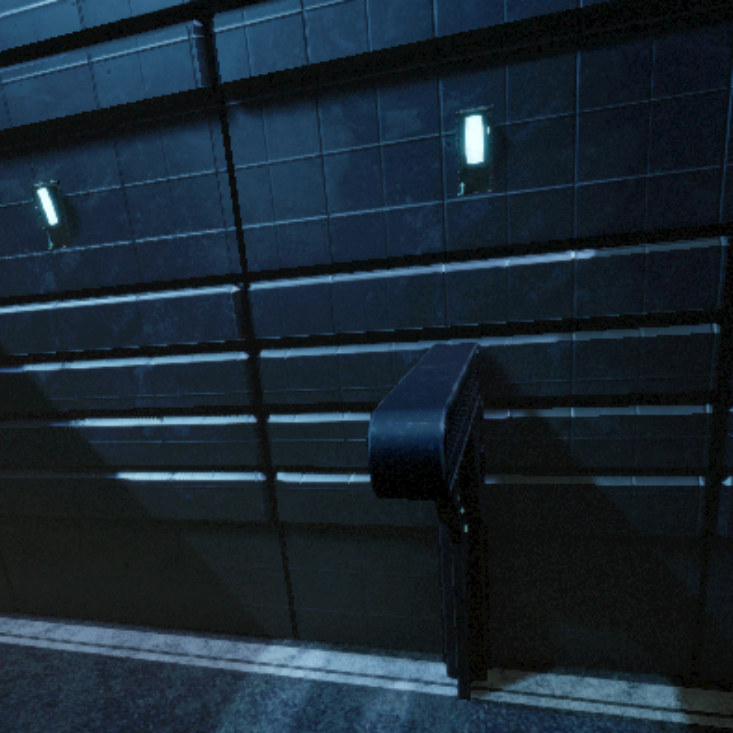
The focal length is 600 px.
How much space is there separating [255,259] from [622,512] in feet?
19.6

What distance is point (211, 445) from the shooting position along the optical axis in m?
8.99

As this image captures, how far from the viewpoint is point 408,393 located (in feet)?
16.8

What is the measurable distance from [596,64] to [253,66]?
3957mm

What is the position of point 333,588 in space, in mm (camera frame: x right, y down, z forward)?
(-533, 3621, 9172)

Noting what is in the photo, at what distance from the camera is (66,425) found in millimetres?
9608

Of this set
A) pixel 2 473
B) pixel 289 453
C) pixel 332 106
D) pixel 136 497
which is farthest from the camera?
pixel 2 473

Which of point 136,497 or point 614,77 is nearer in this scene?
point 614,77

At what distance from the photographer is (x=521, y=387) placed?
7.73 m

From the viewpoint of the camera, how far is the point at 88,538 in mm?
10217

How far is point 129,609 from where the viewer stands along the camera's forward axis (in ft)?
33.8

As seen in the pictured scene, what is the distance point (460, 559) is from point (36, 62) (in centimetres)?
879

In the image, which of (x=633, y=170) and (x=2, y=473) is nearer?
(x=633, y=170)

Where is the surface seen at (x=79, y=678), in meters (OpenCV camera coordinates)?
(-4.74, 5.14, 8.94)

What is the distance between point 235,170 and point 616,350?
5.42 m

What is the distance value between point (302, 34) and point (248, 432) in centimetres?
509

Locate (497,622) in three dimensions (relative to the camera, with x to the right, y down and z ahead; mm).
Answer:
(1970, 3886, 8599)

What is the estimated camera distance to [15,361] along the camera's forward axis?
32.3 ft

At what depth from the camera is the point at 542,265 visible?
7.43 m

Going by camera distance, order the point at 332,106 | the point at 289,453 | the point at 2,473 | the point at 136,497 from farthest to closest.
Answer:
the point at 2,473
the point at 136,497
the point at 289,453
the point at 332,106

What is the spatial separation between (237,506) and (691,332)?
6602mm

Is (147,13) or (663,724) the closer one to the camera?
(663,724)

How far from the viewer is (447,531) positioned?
26.2ft
